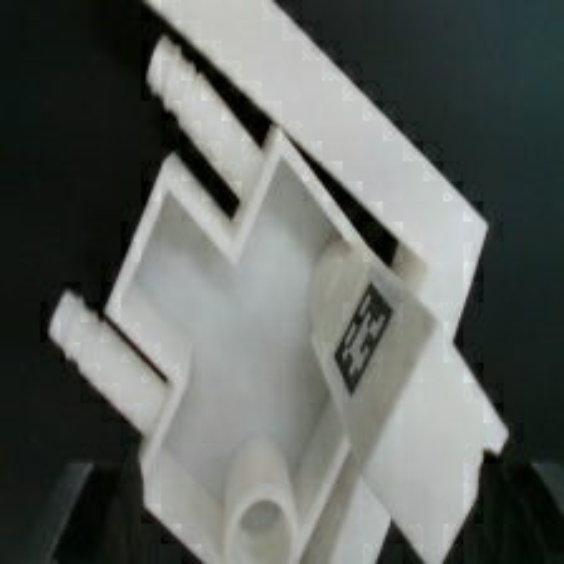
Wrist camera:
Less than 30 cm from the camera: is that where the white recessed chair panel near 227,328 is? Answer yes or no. yes
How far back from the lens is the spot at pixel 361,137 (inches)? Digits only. 6.1
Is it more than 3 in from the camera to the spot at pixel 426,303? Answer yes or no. yes
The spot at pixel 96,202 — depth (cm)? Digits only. 16.9
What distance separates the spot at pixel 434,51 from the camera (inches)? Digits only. 7.2
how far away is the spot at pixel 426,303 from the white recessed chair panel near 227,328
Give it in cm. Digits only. 8.8
